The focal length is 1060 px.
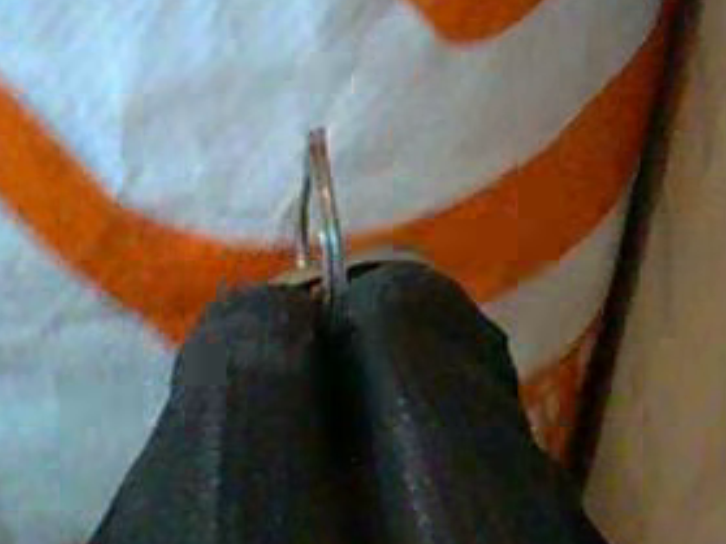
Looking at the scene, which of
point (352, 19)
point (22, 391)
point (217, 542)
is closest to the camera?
point (217, 542)

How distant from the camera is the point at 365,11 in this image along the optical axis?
0.627 feet

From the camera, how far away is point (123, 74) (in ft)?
0.626

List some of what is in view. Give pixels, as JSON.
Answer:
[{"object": "thin metal ring", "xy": [316, 214]}]

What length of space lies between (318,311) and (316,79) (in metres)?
0.114

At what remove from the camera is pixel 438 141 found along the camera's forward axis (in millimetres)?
214

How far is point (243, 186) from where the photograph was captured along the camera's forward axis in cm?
20.9

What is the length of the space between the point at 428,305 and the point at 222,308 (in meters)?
0.017

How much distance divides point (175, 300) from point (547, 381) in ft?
0.341

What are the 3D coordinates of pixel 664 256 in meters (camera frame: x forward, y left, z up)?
(0.237, -0.064, 0.004)

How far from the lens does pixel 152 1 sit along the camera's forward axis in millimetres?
183

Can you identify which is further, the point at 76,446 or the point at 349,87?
the point at 76,446

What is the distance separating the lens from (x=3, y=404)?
0.779ft

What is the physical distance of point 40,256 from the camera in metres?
0.212

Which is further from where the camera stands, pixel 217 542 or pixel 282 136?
pixel 282 136

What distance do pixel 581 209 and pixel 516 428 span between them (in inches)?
7.01

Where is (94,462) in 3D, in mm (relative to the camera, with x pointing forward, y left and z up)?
(253, 66, -46)

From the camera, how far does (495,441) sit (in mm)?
71
